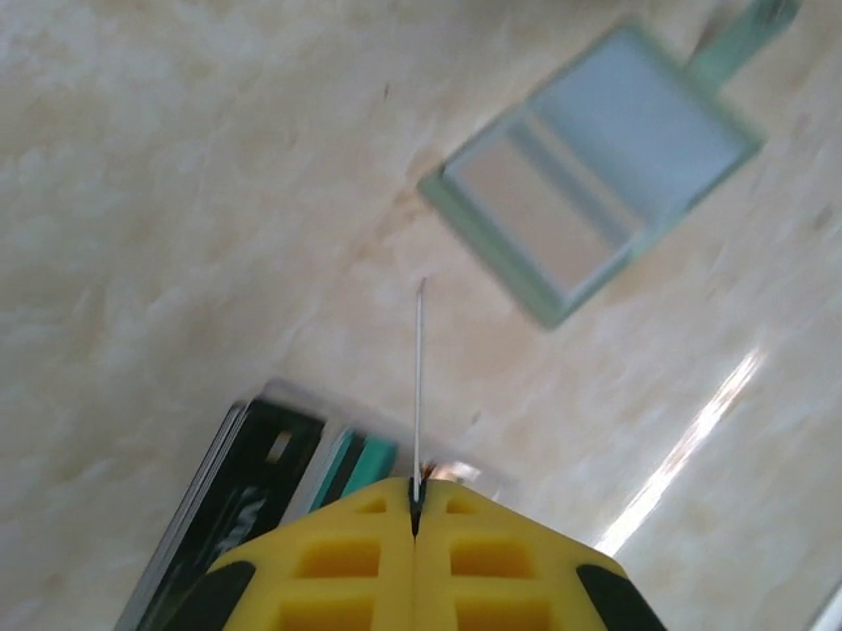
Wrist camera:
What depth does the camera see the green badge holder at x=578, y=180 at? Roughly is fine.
27 cm
